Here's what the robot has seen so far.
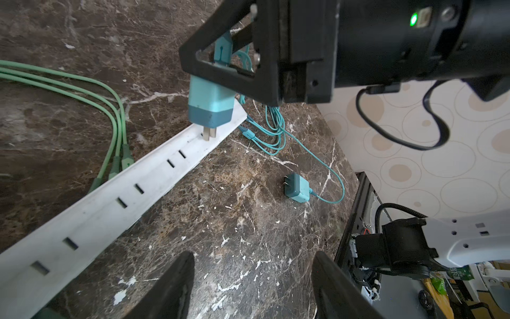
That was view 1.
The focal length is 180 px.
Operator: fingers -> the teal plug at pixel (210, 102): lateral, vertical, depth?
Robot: 3.2 cm to the left / 6.3 cm up / 7.9 cm forward
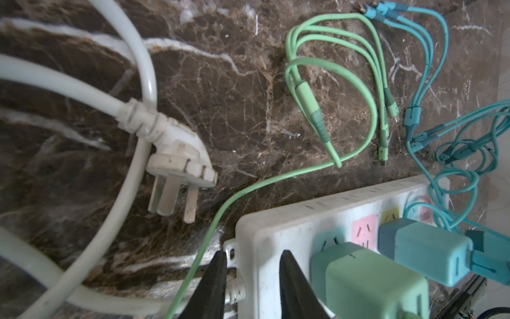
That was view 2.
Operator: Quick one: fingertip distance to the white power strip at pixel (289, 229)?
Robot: 2.8 cm
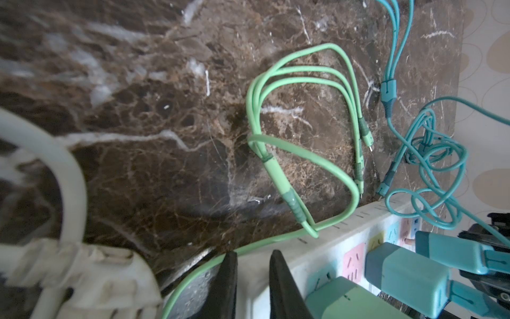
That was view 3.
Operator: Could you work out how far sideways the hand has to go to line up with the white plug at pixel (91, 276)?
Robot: 5.6 cm to the left
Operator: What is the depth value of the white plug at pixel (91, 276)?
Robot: 6.1 cm
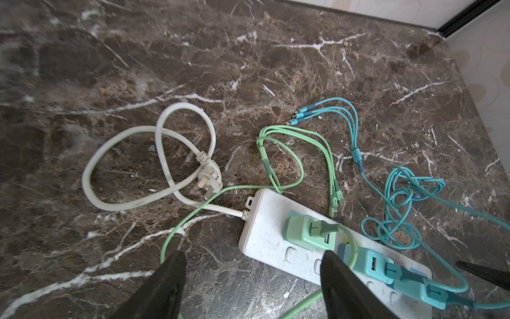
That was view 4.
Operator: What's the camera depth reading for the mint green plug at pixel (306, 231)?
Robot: 18.5 cm
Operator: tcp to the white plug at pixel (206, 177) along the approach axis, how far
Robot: 12.2 cm
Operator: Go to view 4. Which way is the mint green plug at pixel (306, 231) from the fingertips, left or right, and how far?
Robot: 5.6 cm to the right
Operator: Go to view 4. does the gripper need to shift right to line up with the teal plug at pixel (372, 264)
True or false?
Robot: true
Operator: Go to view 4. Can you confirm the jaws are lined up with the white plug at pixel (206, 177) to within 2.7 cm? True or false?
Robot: false
